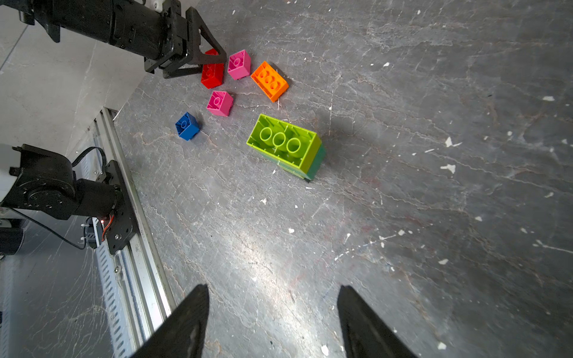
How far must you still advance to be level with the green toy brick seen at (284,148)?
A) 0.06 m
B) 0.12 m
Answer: B
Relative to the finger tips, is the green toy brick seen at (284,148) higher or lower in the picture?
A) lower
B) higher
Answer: B
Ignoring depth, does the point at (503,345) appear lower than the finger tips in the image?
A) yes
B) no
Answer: A
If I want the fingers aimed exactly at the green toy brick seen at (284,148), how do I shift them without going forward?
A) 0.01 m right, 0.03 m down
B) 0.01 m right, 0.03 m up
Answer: B
